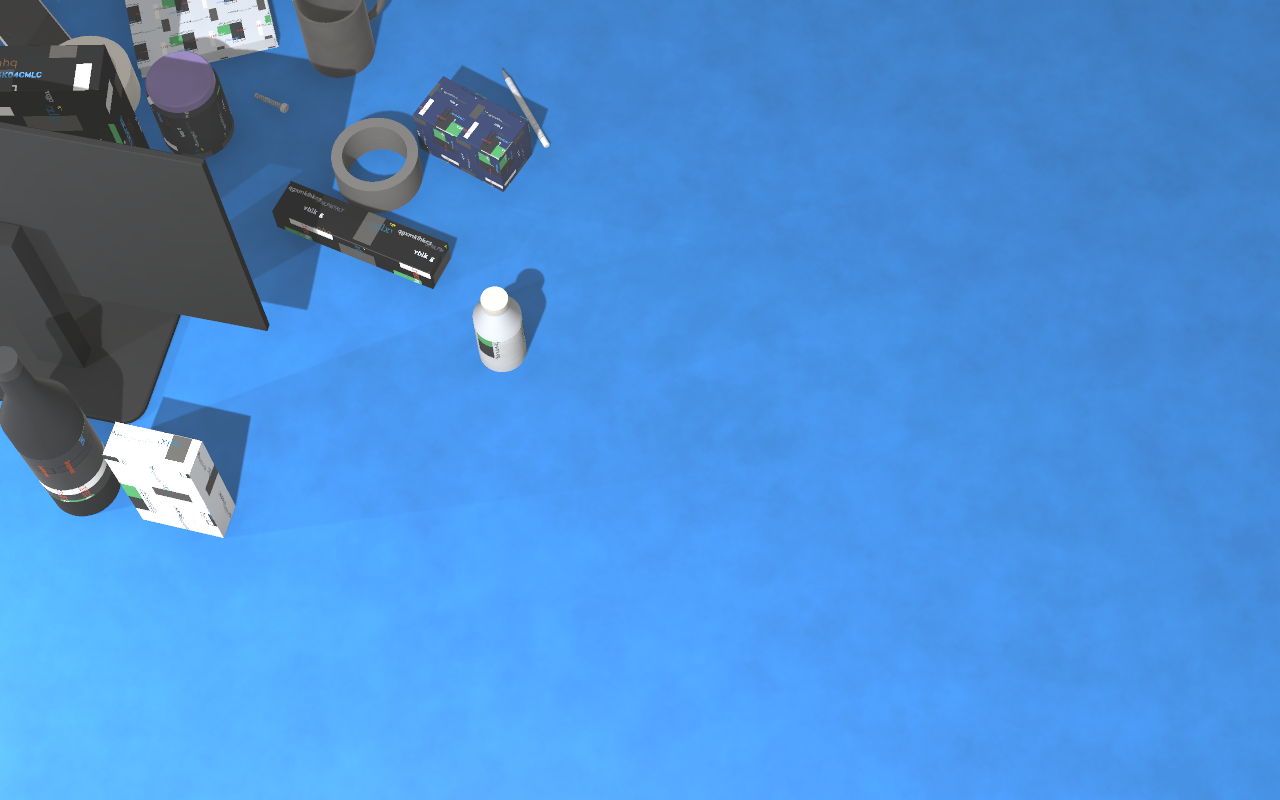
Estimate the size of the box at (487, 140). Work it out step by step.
Physical size ≈ 13.9 cm
Edges: (420, 105), (526, 161)
Size in pixels = sqrt((526 - 420)^2 + (161 - 105)^2) = 120 px
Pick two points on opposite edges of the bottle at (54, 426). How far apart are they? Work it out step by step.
Physical size ≈ 7.4 cm
Edges: (19, 452), (80, 408)
Size in pixels = sqrt((80 - 19)^2 + (452 - 408)^2) = 75 px
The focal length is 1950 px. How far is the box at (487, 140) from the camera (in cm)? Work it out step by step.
Distance from the camera = focal length * physical size / size in pixels = 1950 * 13.9 / 120 = 225.9 cm
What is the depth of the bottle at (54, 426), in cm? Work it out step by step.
Distance from the camera = focal length * physical size / size in pixels = 1950 * 7.4 / 75 = 192.4 cm
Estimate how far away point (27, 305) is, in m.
2.067
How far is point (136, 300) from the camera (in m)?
2.060
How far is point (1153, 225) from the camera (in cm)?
226.5
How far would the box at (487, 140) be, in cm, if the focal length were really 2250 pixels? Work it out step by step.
Distance from the camera = focal length * physical size / size in pixels = 2250 * 13.9 / 120 = 260.6 cm
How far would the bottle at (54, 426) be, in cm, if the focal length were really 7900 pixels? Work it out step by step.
Distance from the camera = focal length * physical size / size in pixels = 7900 * 7.4 / 75 = 779.5 cm
